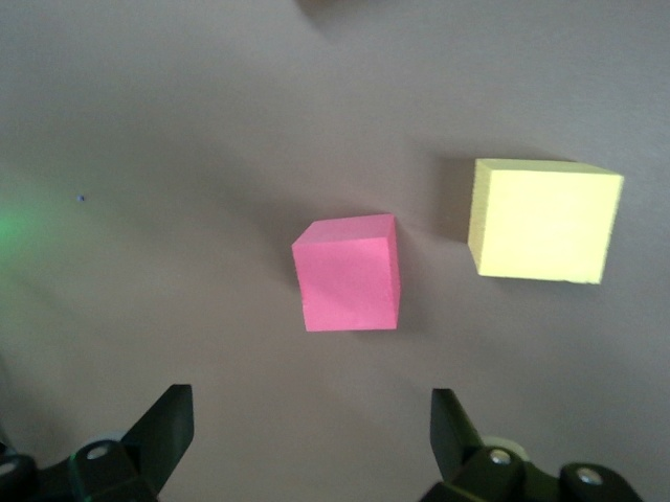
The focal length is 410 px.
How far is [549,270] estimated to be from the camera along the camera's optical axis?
220mm

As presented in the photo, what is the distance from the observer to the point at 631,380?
290 millimetres

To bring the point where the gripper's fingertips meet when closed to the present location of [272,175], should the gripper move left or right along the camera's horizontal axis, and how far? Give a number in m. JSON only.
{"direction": "left", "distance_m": 0.037}

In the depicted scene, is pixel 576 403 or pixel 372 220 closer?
pixel 372 220

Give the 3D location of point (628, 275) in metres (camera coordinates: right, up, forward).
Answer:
(0.193, -0.013, 0.268)

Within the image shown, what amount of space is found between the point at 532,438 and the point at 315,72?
32.2 cm

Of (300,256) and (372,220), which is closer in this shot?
(300,256)

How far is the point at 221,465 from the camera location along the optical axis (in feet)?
1.316

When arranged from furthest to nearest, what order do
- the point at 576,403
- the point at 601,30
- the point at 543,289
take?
the point at 576,403 > the point at 543,289 > the point at 601,30

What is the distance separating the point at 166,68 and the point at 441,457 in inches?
11.61

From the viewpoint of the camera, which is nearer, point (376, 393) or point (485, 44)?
point (485, 44)

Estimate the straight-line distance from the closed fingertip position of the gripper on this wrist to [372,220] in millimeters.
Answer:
147

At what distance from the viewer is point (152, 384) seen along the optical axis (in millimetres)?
384

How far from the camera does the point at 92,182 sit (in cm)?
32.7

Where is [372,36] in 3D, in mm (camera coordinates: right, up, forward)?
(21, 138, 253)

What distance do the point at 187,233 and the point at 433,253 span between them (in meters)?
0.192

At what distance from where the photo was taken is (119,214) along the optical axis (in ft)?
1.087

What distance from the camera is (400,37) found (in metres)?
0.250

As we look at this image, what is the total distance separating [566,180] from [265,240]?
20.5cm

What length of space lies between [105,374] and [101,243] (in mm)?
139

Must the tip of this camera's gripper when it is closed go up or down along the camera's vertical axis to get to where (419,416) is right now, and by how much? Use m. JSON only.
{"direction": "down", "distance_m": 0.072}

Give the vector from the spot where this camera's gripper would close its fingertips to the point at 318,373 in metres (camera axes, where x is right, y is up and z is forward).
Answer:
(-0.006, -0.038, 0.178)

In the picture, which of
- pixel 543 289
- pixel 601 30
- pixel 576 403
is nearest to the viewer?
pixel 601 30

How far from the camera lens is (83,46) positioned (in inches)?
11.51

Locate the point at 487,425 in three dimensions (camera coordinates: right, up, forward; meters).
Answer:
(0.120, -0.137, 0.326)

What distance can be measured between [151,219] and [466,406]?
295 millimetres

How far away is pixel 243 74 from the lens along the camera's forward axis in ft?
0.906
